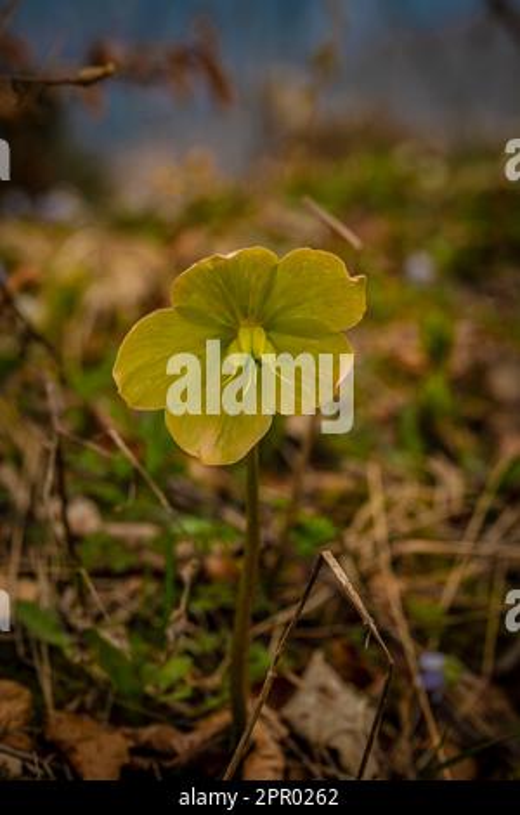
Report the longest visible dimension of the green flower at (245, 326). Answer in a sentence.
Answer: The object referred to as the green flower at (245, 326) is roughly 2.0in long.
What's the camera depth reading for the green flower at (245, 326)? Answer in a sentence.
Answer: The range from the camera to the green flower at (245, 326) is 9.6in.
